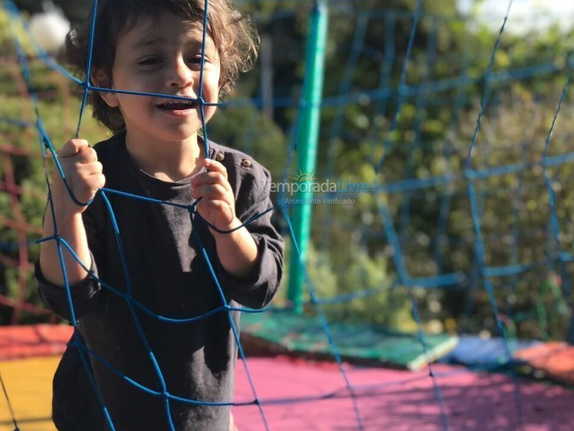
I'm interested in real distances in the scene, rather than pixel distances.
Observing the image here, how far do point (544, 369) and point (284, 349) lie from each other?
107 centimetres

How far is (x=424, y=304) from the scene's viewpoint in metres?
5.39

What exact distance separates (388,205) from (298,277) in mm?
2754

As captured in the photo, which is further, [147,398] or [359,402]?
[359,402]

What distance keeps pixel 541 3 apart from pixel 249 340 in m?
5.52

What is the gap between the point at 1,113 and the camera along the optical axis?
4.68 m

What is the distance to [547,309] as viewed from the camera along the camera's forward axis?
434cm

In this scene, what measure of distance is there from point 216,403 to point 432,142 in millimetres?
6205

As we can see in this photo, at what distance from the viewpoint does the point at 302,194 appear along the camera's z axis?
3.75 m

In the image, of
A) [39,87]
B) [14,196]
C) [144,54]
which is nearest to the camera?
[144,54]

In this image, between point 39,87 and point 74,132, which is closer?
point 74,132

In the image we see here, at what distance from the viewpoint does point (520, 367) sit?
10.6 feet

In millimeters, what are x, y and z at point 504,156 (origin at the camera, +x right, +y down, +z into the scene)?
(1344, -364, 4848)

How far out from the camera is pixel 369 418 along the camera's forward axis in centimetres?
261

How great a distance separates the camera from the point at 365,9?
9.63m

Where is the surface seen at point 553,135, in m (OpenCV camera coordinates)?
(1.57, -0.47, 4.60)

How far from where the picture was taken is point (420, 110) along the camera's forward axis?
248 inches

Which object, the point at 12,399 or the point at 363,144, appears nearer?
the point at 12,399

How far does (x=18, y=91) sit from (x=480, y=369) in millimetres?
4619

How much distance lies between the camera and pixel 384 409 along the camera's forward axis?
270cm

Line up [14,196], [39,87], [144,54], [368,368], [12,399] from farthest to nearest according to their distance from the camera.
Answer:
[39,87] → [14,196] → [368,368] → [12,399] → [144,54]

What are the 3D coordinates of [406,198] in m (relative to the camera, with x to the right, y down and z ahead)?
(0.88, -0.13, 5.80)

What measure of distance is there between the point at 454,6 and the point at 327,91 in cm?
202
